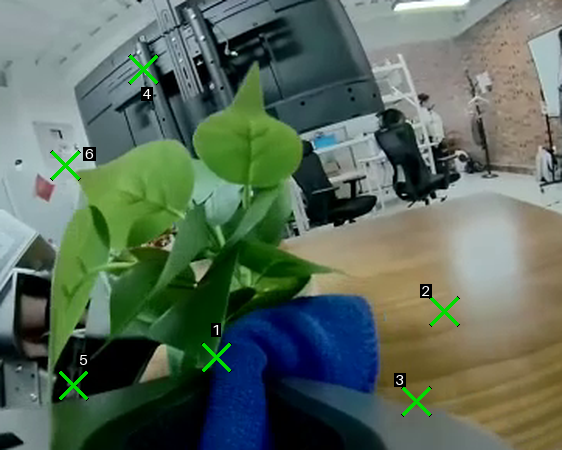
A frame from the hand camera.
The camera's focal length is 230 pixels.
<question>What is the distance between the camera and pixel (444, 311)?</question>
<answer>18.4 cm.</answer>
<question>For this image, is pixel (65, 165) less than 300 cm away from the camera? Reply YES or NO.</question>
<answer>YES.</answer>
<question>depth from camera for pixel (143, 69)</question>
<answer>63.5 cm.</answer>
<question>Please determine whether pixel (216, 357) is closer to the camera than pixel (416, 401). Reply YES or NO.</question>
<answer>YES.</answer>
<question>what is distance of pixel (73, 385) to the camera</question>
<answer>11.5 cm.</answer>
